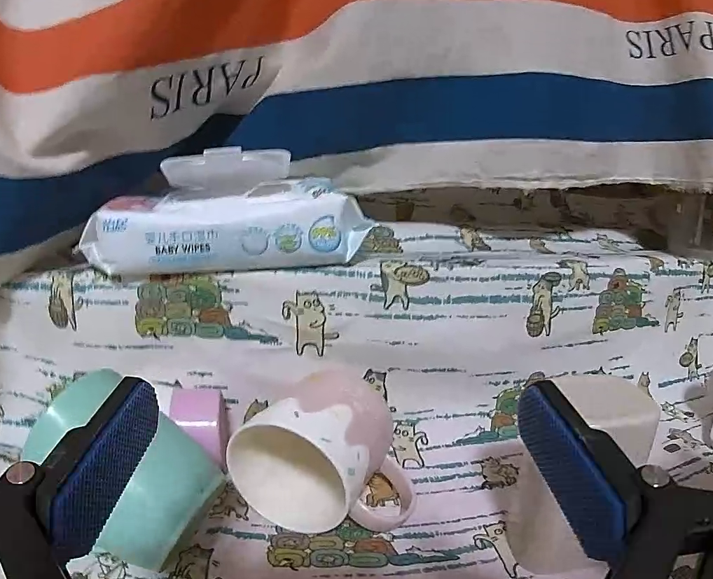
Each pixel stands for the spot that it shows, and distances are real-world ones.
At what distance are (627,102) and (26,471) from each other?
53.6cm

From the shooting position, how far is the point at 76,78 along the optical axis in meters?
0.23

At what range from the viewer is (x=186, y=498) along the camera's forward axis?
0.18 meters

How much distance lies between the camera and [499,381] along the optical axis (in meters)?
0.36

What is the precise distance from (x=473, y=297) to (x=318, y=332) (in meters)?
0.13

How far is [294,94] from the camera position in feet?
1.14

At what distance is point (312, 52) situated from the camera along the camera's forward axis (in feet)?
1.12

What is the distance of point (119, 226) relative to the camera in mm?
270

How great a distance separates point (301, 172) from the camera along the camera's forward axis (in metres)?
0.38

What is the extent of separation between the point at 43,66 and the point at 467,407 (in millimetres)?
449

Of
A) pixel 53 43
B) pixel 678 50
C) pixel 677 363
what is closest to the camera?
pixel 53 43

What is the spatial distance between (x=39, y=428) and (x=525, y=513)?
0.869 feet

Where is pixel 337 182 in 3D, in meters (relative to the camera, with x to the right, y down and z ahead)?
(-0.017, -0.103, 0.404)

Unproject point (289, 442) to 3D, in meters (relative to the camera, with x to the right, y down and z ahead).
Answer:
(-0.040, 0.096, 0.254)

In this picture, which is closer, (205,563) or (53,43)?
(205,563)

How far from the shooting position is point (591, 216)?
518 mm

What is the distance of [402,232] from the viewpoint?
1.403 feet

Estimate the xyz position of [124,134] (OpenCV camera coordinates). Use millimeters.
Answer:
(-175, -115, 276)

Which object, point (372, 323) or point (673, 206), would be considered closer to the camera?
point (372, 323)

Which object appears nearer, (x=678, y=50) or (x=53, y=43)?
(x=53, y=43)

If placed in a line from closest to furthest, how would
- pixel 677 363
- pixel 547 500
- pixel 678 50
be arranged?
1. pixel 547 500
2. pixel 678 50
3. pixel 677 363

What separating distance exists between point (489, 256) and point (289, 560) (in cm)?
30.4

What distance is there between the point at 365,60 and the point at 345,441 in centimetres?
30.4
